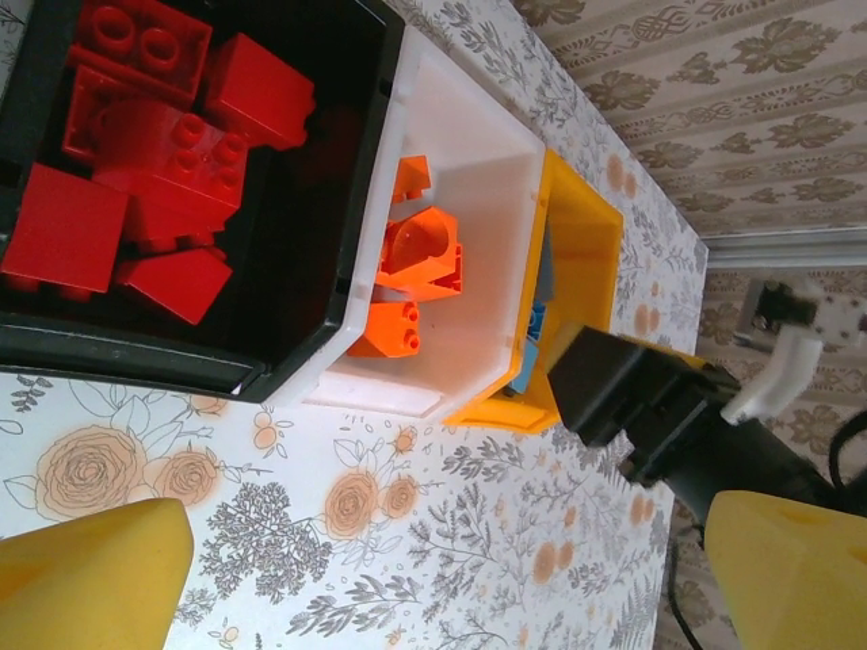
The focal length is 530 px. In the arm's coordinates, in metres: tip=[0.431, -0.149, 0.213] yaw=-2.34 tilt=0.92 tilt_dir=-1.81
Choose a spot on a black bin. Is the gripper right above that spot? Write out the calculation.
Black bin: pixel (136, 363)
Where the gripper would land: (105, 400)
Gap right in the picture ~ 0.000 m
Gap up in the picture ~ 0.018 m
Picture right, in the arm's axes = (cos(yaw), sin(yaw)) = (cos(-2.34), sin(-2.34)) = (-0.696, -0.718)
Picture up, in the arm's axes = (-sin(yaw), cos(yaw)) = (0.718, -0.696)
Move = gap right * picture right + gap up * picture up = 0.000 * (-0.696, -0.718) + 0.018 * (0.718, -0.696) = (0.013, -0.013) m
Goal = tip + move = (0.431, -0.149) + (0.013, -0.013) = (0.444, -0.162) m
Length of the move = sqrt(0.013**2 + (-0.013)**2) = 0.018 m
Lined up (within 0.02 m)? 0.018 < 0.02, so yes
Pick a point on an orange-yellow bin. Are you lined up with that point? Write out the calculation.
Orange-yellow bin: pixel (584, 245)
Where the gripper would land: (105, 400)
Gap right in the picture ~ 0.314 m
Gap up in the picture ~ 0.083 m
Picture right, in the arm's axes = (cos(yaw), sin(yaw)) = (cos(-2.34), sin(-2.34)) = (-0.696, -0.718)
Picture up, in the arm's axes = (-sin(yaw), cos(yaw)) = (0.718, -0.696)
Move = gap right * picture right + gap up * picture up = 0.314 * (-0.696, -0.718) + 0.083 * (0.718, -0.696) = (-0.159, -0.283) m
Goal = tip + move = (0.431, -0.149) + (-0.159, -0.283) = (0.272, -0.432) m
Length of the move = sqrt((-0.159)**2 + (-0.283)**2) = 0.325 m
Lined up (within 0.02 m)? 0.325 >= 0.02, so no
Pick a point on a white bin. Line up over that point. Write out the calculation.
White bin: pixel (461, 136)
Where the gripper would land: (105, 400)
Gap right in the picture ~ 0.163 m
Gap up in the picture ~ 0.133 m
Picture right, in the arm's axes = (cos(yaw), sin(yaw)) = (cos(-2.34), sin(-2.34)) = (-0.696, -0.718)
Picture up, in the arm's axes = (-sin(yaw), cos(yaw)) = (0.718, -0.696)
Move = gap right * picture right + gap up * picture up = 0.163 * (-0.696, -0.718) + 0.133 * (0.718, -0.696) = (-0.018, -0.210) m
Goal = tip + move = (0.431, -0.149) + (-0.018, -0.210) = (0.413, -0.359) m
Length of the move = sqrt((-0.018)**2 + (-0.210)**2) = 0.211 m
Lined up already (within 0.02 m)? 0.211 >= 0.02, so no
